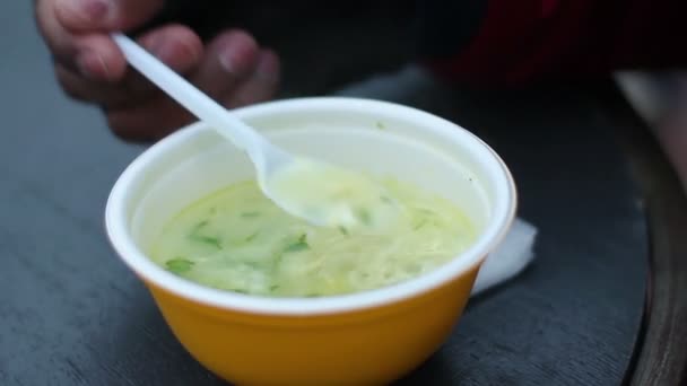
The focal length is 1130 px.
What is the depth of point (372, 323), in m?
0.323
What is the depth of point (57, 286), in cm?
41.5
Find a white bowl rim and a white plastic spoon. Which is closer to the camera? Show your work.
White bowl rim: pixel (309, 304), depth ≈ 31.4 cm
White plastic spoon: pixel (275, 164), depth ≈ 40.0 cm
Depths: 31.4 < 40.0
Closer: white bowl rim
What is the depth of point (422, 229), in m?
0.386
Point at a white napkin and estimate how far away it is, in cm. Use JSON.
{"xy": [507, 256], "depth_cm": 41.4}
